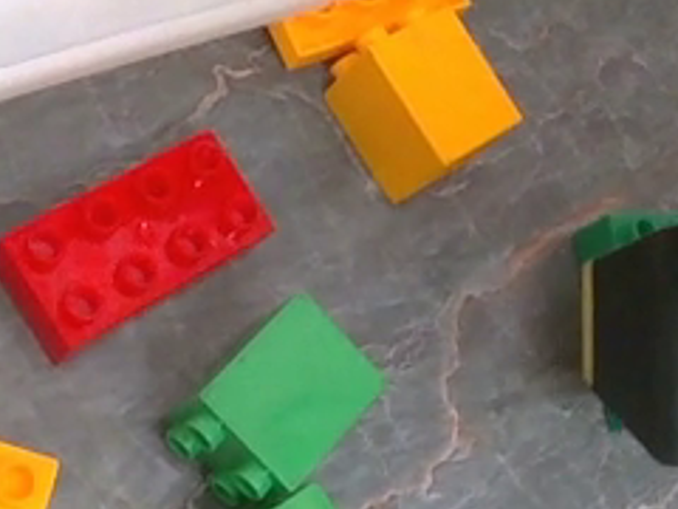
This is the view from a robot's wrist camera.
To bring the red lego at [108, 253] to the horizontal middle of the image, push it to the right.
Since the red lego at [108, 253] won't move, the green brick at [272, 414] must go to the left in the image to meet it.
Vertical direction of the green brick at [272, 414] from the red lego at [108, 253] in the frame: down
